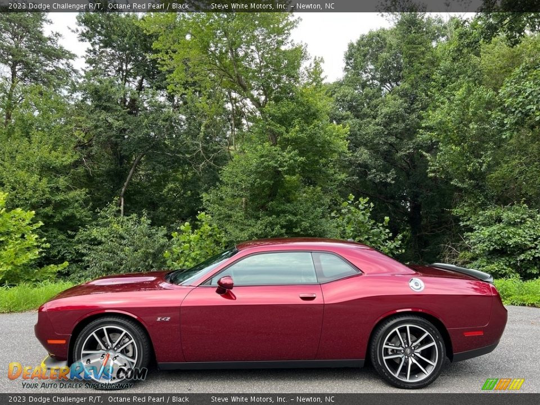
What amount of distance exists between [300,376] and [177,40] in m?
16.9

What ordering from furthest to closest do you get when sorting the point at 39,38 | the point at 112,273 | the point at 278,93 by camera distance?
the point at 39,38, the point at 278,93, the point at 112,273

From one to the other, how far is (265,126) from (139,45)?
14501 mm

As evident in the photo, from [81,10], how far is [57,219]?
13.5 m

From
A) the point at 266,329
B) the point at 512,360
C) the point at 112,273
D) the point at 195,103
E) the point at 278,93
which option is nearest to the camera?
the point at 266,329

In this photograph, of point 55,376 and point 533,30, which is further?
point 533,30

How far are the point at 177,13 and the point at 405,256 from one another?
1894 centimetres

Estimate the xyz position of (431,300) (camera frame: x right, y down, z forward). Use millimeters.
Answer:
(1564, 947, 3830)

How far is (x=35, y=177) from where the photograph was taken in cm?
1551

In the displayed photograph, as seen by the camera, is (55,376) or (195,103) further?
(195,103)

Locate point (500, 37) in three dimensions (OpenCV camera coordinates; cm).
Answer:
(1171, -834, 2002)

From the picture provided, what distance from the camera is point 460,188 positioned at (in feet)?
58.3

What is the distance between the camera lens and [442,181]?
2433cm

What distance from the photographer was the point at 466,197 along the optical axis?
612 inches

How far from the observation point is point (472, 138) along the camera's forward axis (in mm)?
15664

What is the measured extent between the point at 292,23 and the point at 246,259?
1348 centimetres

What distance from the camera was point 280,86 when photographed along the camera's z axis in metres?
14.2

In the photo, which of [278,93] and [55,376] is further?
[278,93]

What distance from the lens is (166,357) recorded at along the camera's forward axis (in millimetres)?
3740

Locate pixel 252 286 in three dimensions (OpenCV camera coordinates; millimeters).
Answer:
(-169, 823, 3891)

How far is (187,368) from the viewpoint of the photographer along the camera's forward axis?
148 inches

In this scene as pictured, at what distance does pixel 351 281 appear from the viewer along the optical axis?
3924 millimetres

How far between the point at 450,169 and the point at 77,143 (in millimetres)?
18598
